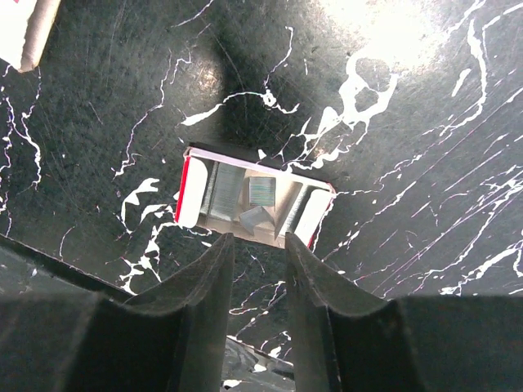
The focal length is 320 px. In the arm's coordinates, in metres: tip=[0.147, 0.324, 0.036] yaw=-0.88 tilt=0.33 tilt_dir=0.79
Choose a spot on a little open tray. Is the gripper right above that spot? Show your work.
Little open tray: at (189, 192)
Spot straight below the gripper: (260, 222)
Offset right in the picture ≈ -0.032 m
Offset up in the picture ≈ 0.021 m
Picture right, in the arm's axes = (cos(yaw), sin(yaw)) = (cos(-0.88), sin(-0.88)) = (0.637, -0.771)
Picture up, in the arm's axes = (-sin(yaw), cos(yaw)) = (0.771, 0.637)
Move = offset right * picture right + offset up * picture up = -0.032 * (0.637, -0.771) + 0.021 * (0.771, 0.637) = (-0.004, 0.038) m
New position = tip + move = (0.147, 0.324) + (-0.004, 0.038) = (0.143, 0.362) m
Distance to move = sqrt((-0.004)^2 + 0.038^2) = 0.038 m
Lined up (within 0.02 m)? 0.038 >= 0.02, so no
